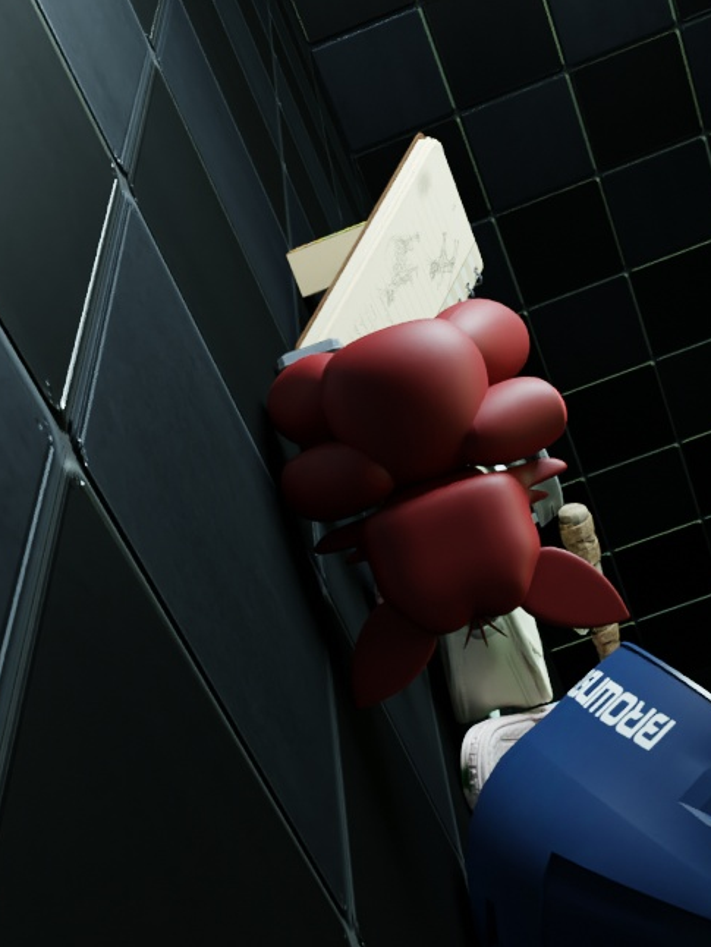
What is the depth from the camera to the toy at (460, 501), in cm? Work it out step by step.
Opposite edges: (469, 299), (580, 628)
True size parallel to the image plane ≈ 19.0 cm
Size in pixels = √((580 − 469)² + (628 − 299)²) = 347 px
Focal length ≈ 1350 px
Depth = focal length × true size / size in pixels = 1350 × 19.0 / 347 = 73.9 cm
